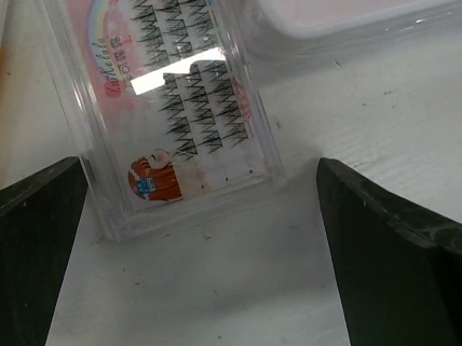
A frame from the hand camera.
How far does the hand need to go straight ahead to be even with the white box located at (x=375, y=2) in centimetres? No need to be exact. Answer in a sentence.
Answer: The approach-axis offset between the TCP and the white box located at (x=375, y=2) is 4 cm.
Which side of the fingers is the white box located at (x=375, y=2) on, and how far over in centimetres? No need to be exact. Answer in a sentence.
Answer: I need to move sideways to line up with the white box located at (x=375, y=2), and the move is 6 cm to the right.
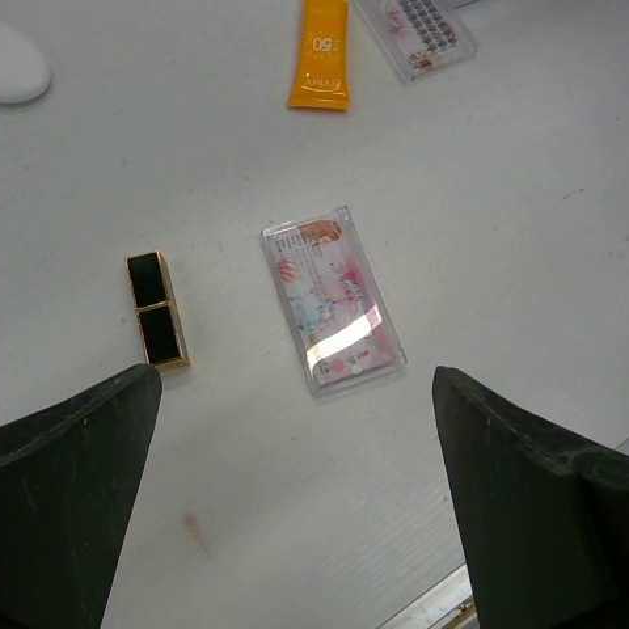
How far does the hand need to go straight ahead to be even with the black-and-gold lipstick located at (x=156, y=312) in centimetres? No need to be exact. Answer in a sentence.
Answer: The approach-axis offset between the TCP and the black-and-gold lipstick located at (x=156, y=312) is 12 cm.
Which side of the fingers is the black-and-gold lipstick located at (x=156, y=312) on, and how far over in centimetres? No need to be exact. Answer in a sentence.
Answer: I need to move sideways to line up with the black-and-gold lipstick located at (x=156, y=312), and the move is 9 cm to the left.
